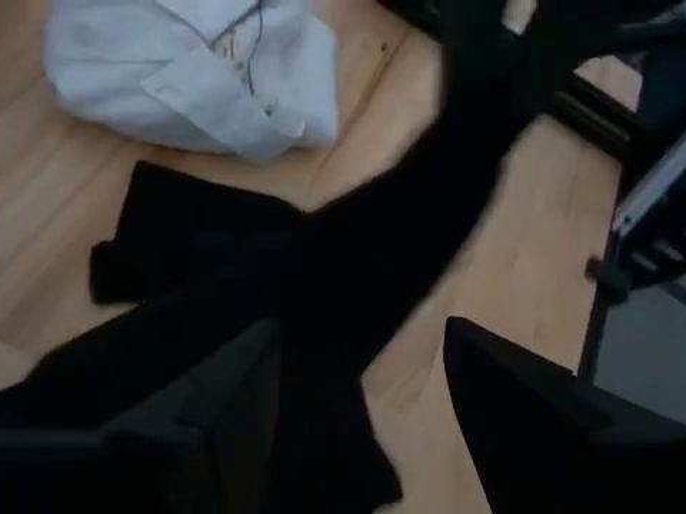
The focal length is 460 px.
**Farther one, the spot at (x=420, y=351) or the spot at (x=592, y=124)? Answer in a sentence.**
I think the spot at (x=592, y=124).

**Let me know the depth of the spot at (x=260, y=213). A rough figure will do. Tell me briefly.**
About 428 mm.

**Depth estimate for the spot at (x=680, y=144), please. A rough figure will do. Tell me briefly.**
Roughly 538 mm.

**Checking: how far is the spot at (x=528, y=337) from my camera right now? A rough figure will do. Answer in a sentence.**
The depth is 477 mm.

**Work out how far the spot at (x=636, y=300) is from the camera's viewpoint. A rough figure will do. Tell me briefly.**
Around 545 mm.

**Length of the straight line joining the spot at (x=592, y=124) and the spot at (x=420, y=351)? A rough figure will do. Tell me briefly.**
Roughly 406 mm.

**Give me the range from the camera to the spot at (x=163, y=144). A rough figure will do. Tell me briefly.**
Roughly 414 mm.

